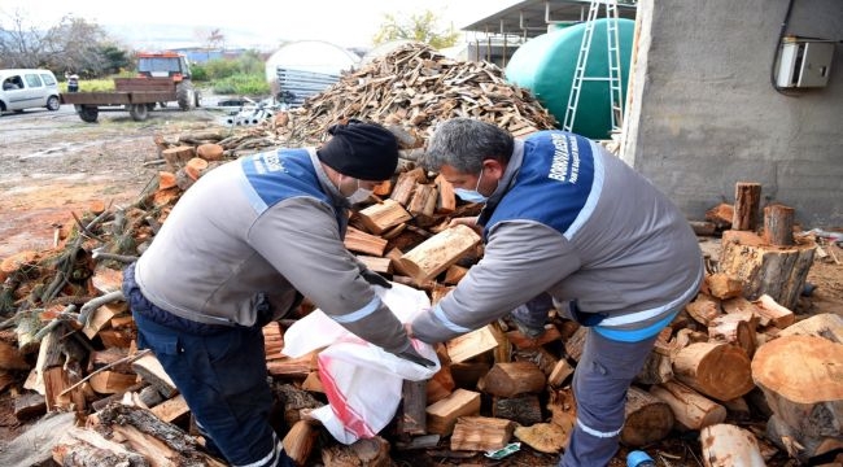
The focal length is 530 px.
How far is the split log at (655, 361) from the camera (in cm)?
267.8
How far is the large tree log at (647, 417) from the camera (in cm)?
263.7
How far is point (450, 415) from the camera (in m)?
2.678
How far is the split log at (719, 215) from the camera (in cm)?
465.6
